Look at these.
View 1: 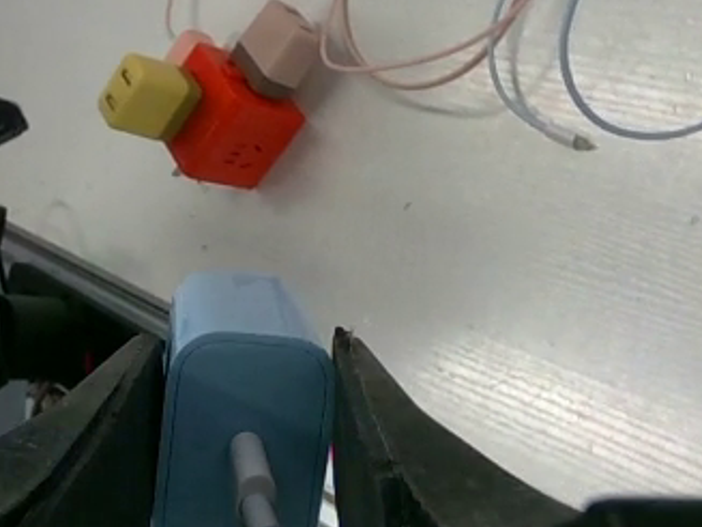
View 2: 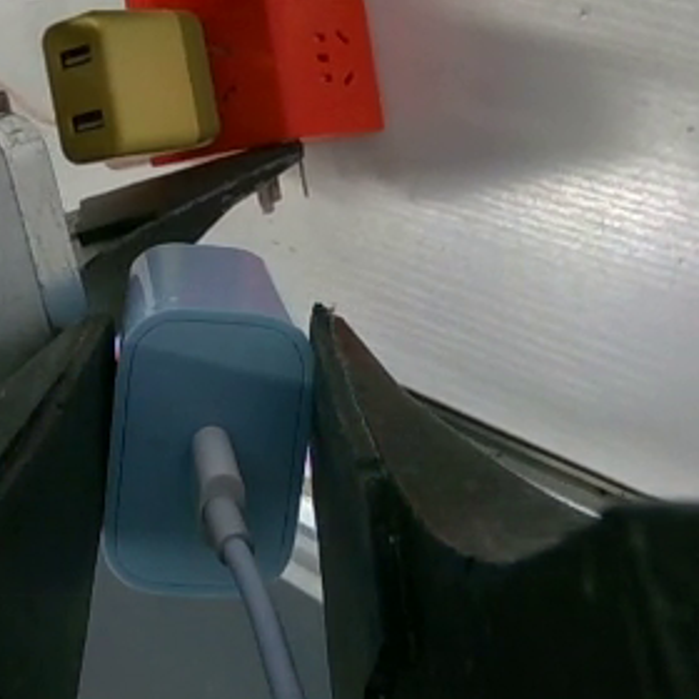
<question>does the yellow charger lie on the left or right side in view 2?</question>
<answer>left</answer>
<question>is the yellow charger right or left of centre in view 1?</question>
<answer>left</answer>
